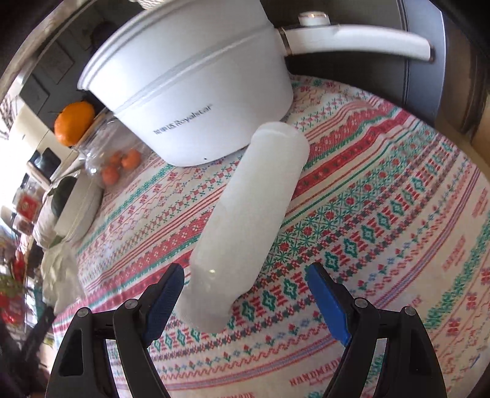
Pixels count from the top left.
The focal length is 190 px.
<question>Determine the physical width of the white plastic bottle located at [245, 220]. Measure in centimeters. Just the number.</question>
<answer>4.7</answer>
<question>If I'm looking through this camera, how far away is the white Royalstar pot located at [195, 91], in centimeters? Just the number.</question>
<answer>12.4</answer>
